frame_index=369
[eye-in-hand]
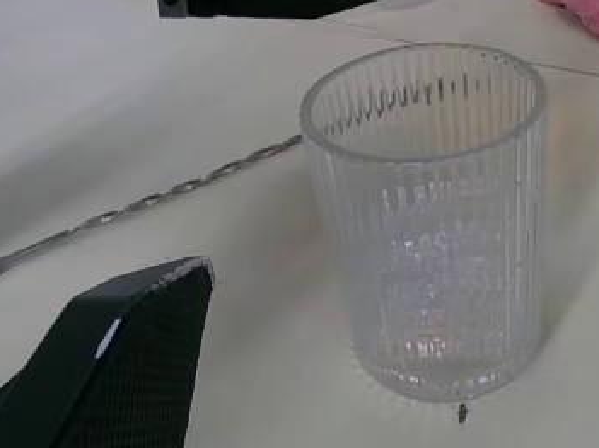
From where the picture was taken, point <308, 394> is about 227 millimeters away.
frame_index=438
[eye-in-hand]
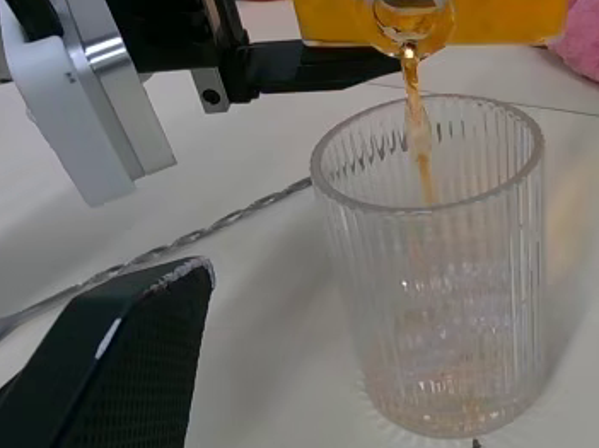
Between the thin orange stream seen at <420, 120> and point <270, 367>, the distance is 112 millimeters.
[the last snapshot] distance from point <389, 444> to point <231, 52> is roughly 142 millimeters
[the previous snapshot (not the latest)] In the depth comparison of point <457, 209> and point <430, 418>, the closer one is point <457, 209>.
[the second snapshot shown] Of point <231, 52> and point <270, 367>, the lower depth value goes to point <231, 52>.
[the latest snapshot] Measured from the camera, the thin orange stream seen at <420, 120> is 222 millimeters away.
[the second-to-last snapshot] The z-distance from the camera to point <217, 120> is 393 millimeters.
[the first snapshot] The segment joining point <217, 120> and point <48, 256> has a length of 125 millimeters.
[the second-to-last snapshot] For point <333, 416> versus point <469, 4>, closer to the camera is point <333, 416>.
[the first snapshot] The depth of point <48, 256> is 317 millimeters.
